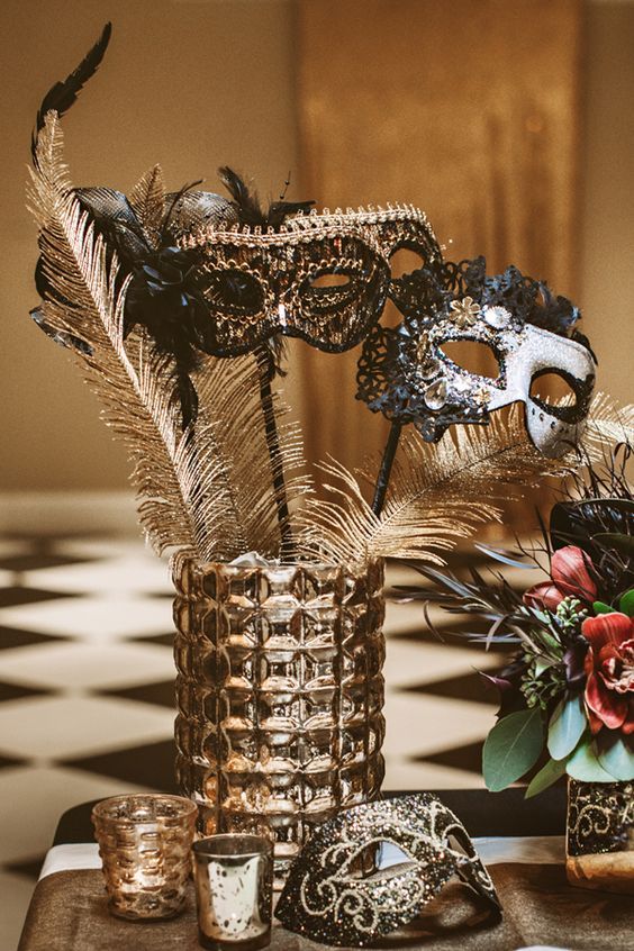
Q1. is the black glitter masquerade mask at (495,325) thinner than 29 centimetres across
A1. Yep

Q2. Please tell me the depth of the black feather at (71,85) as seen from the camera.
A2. It's 132 centimetres away.

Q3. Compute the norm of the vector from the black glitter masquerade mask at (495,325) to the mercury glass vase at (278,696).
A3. Just about 31 centimetres.

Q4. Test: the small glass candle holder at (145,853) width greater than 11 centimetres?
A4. Nope

